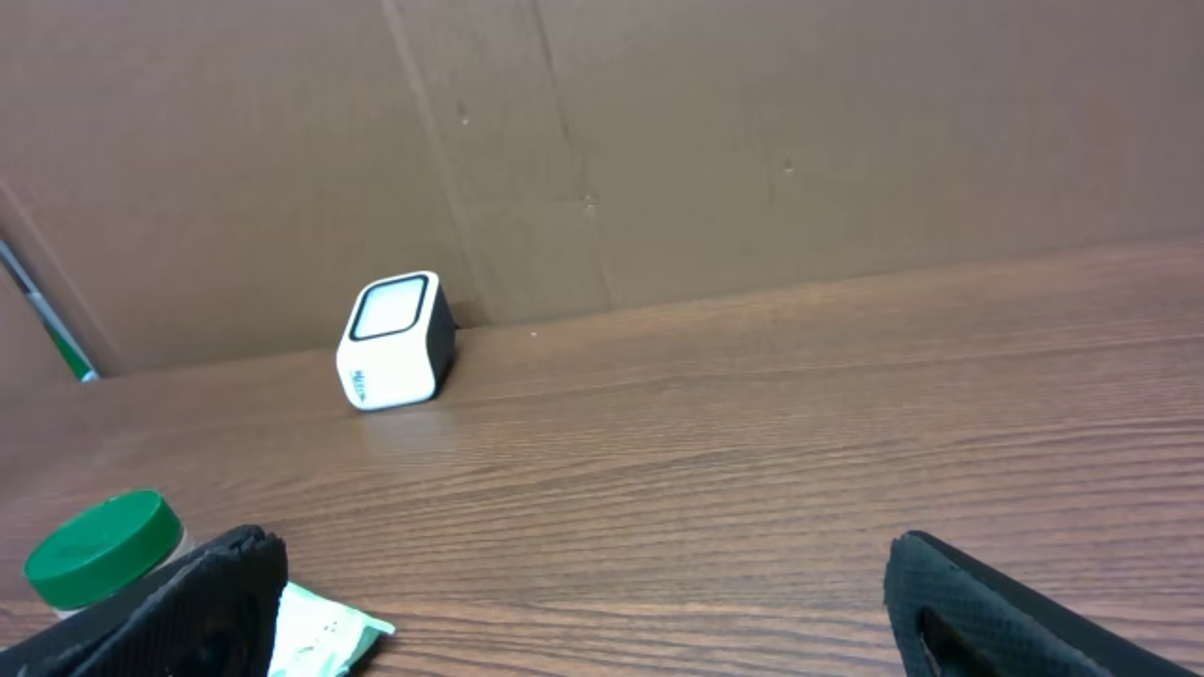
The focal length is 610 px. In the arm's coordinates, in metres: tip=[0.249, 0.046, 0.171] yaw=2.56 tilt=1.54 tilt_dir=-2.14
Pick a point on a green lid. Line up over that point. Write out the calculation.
Green lid: pixel (110, 544)
Where the gripper would land: below the image
Error right in the image: about -0.290 m
Error up in the image: about 0.165 m
Image right, in the arm's axes = (cos(yaw), sin(yaw)) = (cos(2.56), sin(2.56)) = (-0.836, 0.549)
Image up, in the arm's axes = (-sin(yaw), cos(yaw)) = (-0.549, -0.836)
Move = error right * image right + error up * image up = -0.290 * (-0.836, 0.549) + 0.165 * (-0.549, -0.836) = (0.152, -0.297) m
New position = tip + move = (0.249, 0.046) + (0.152, -0.297) = (0.401, -0.251) m
Distance to move = sqrt(0.152^2 + (-0.297)^2) = 0.334 m
Lined up already (within 0.02 m)? 0.334 >= 0.02, so no
